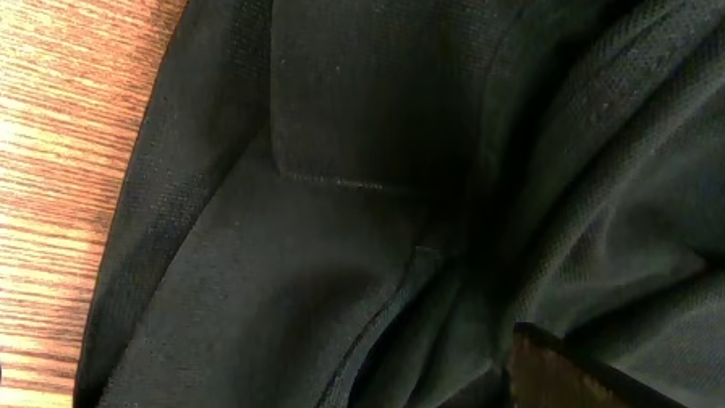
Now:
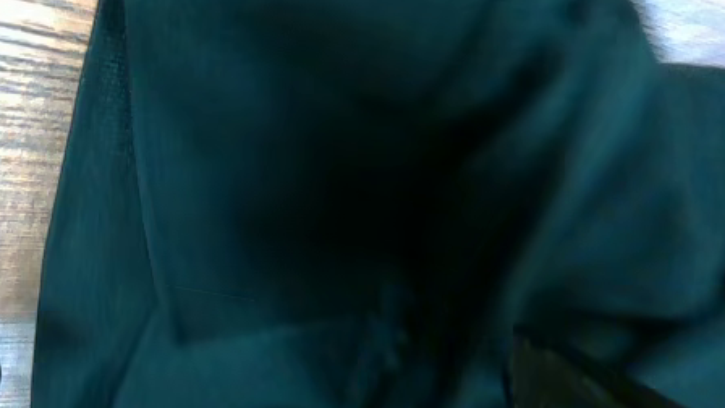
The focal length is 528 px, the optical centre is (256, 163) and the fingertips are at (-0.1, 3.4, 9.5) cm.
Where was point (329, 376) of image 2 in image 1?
[399, 246]
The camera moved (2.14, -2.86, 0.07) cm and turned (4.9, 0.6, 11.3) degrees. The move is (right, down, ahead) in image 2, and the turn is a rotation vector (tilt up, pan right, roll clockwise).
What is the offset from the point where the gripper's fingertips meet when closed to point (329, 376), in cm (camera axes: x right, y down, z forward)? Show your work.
In image 1: (399, 246)
Lens distortion: small
Corrected for the turn = (399, 246) rotated by (-4.9, -0.6, -11.3) degrees = (413, 263)
Disparity in y = 263 − 376 = -113 px
Pixels from centre = 263 − 163 = 100 px
Depth = (focal length × move down − pixels from centre × move ahead) ÷ disparity = (528 × (-2.86) − 100 × 0.07) ÷ (-113) = (-1510.08 − 7) ÷ (-113) = -1517.08 ÷ (-113) = 13.4 cm
Right of the camera = (x − centre x) × depth ÷ focal length = (329 − 256) × 13.4 ÷ 528 = 1.9 cm
Down from the camera = (y − centre y) × depth ÷ focal length = (376 − 163) × 13.4 ÷ 528 = 5.4 cm
From the fingertips = (right, down, depth) − fingertips = (1.9, 5.4, 13.4) − (-0.1, 3.4, 9.5) = (2.0, 2.0, 3.9) cm
Between the fingers? no
